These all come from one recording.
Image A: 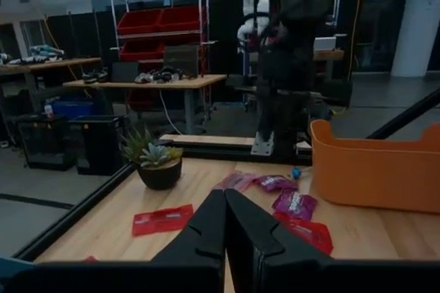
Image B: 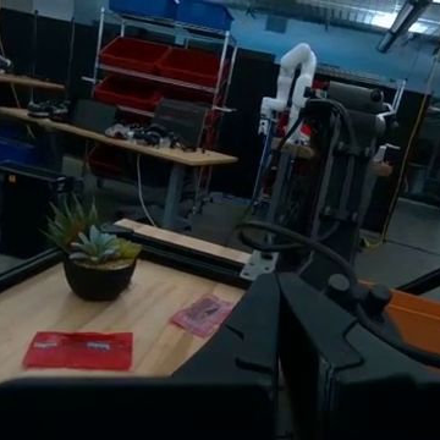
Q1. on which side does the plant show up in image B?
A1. Left

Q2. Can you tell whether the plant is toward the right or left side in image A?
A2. Left

